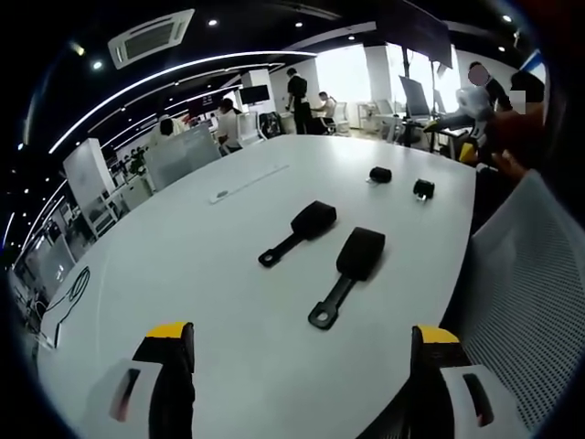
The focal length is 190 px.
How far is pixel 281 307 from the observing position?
240 millimetres

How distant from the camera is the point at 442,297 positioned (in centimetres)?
19.8

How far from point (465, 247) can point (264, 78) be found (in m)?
6.011

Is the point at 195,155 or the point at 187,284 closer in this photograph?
the point at 187,284

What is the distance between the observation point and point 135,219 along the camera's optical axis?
598mm

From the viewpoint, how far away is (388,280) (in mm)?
241

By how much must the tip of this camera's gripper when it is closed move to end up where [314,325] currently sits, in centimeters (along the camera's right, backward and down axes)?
(1.2, -9.4, 5.2)

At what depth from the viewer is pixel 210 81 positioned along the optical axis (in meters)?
4.177

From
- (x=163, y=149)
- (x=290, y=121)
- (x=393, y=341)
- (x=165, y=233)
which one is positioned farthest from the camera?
(x=290, y=121)

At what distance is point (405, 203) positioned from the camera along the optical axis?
0.367 m

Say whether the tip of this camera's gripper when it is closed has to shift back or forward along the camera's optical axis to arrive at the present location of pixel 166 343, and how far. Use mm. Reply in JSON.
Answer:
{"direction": "back", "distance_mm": 54}

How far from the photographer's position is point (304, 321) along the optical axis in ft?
0.721

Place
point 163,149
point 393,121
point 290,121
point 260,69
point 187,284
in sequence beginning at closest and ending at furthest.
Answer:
point 187,284 → point 163,149 → point 393,121 → point 290,121 → point 260,69

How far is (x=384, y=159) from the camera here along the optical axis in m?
0.572

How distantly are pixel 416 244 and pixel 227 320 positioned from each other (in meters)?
0.311

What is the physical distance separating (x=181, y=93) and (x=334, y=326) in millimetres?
6905

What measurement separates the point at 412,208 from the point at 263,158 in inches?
24.94

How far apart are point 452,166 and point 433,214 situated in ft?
1.159

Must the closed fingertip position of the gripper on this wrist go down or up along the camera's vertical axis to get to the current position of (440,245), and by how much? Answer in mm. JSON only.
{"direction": "up", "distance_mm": 35}

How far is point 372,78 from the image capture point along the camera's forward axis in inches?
113.33

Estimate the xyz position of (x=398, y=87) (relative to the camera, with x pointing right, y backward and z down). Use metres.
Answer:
(1.817, -2.565, -2.731)

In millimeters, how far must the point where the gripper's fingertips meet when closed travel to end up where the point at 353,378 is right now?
114

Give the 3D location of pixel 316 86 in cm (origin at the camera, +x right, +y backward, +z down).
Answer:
(36.8, -384.7, -364.0)

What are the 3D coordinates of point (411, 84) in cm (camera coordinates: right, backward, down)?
(57.6, -67.0, -77.1)

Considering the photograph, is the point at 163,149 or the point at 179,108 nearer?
the point at 163,149

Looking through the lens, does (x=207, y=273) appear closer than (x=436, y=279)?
No

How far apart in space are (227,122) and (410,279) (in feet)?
8.338
